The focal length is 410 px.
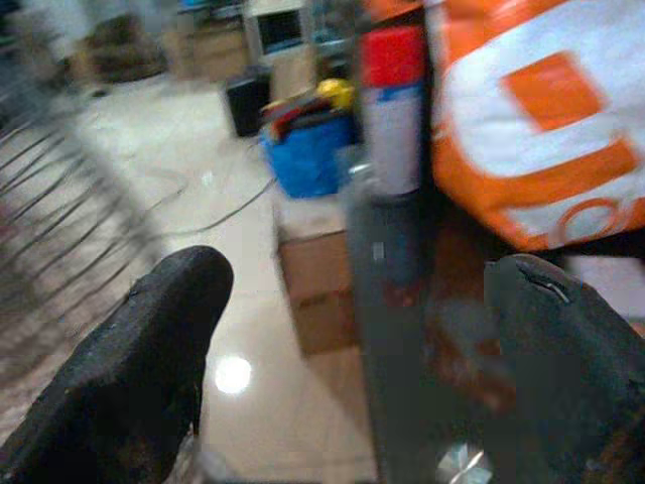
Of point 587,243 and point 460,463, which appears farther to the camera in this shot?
point 587,243

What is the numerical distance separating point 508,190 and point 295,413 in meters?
0.751

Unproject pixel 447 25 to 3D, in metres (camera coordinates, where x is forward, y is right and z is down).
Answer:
(0.371, 0.112, -0.198)

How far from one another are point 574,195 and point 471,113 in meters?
0.117

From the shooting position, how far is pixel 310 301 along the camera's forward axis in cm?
96.6

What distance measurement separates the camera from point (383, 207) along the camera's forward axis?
0.520 meters

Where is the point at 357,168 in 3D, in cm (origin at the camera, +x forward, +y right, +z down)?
(62.1, 4.8, -11.2)

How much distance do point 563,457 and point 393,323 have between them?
297 millimetres

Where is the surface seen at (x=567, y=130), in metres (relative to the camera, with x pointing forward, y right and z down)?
(0.336, 0.200, -0.093)

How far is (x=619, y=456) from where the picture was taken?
0.061 m

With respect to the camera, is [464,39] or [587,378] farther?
[464,39]

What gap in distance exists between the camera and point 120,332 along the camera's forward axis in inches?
2.59

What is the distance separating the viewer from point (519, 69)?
32.7cm

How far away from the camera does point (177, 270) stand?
0.083m

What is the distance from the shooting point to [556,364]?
0.071 m

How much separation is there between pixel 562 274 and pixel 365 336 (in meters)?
0.291

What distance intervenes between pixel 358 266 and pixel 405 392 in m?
0.161

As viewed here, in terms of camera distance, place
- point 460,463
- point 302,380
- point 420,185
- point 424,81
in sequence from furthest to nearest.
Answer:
point 302,380 > point 420,185 > point 424,81 > point 460,463

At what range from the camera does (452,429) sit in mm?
276

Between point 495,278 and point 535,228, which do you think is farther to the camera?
point 535,228

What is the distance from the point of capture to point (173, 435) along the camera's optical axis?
0.072 m

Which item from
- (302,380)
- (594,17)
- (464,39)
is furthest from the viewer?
(302,380)
